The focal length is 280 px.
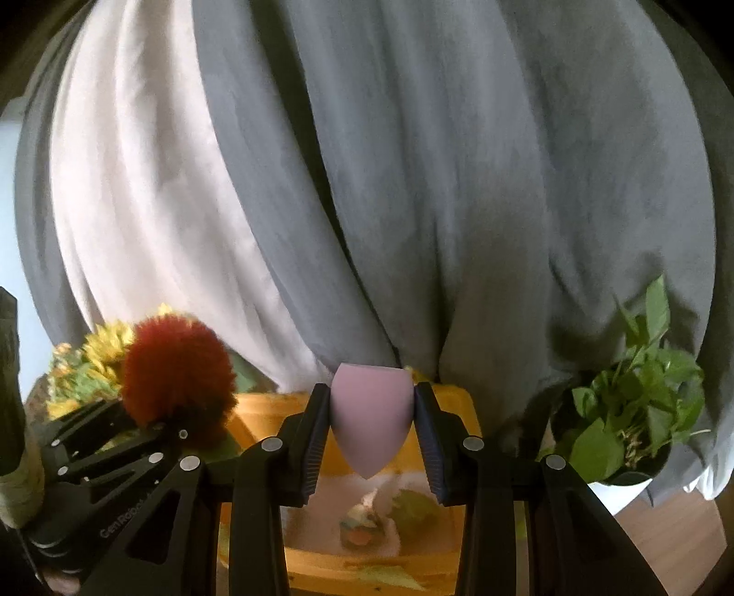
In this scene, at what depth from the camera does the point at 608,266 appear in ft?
0.646

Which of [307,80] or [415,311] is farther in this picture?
[415,311]

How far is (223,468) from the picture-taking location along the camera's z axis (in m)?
0.065

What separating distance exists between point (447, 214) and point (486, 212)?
0.075m

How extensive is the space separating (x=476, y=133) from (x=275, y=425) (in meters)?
0.351

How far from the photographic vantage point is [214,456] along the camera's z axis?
0.117 meters

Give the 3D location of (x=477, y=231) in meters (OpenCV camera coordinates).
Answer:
(0.077, -0.060, 0.189)

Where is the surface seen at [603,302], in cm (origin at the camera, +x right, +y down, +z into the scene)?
(24.6, -1.3, 22.4)

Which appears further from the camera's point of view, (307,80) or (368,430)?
(307,80)

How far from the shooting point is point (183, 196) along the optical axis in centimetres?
26.5

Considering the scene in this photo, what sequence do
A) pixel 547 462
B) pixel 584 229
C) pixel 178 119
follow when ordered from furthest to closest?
pixel 178 119 > pixel 584 229 > pixel 547 462

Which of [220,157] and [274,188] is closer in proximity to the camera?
[274,188]

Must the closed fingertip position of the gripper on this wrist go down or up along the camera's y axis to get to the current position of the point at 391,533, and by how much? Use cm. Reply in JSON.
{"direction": "down", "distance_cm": 18.6}

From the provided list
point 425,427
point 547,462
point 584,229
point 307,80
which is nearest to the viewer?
point 547,462

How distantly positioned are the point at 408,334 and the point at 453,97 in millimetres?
239

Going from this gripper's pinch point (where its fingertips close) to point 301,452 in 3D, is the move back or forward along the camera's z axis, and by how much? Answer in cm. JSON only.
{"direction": "back", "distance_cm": 5.6}

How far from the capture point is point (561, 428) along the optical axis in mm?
184

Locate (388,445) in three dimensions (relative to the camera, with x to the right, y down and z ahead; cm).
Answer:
(0.7, 5.1, 10.2)

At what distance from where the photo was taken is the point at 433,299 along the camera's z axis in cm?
28.7

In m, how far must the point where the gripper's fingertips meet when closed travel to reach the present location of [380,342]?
0.179

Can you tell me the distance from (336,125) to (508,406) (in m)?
0.339

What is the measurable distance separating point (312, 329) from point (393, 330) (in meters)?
0.134

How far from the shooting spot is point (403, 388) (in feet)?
0.352

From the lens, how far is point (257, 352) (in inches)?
13.65

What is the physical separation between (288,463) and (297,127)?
258 millimetres

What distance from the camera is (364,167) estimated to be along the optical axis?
21.5 cm

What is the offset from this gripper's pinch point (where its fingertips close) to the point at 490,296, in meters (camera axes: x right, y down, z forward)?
(0.094, -0.051, 0.083)
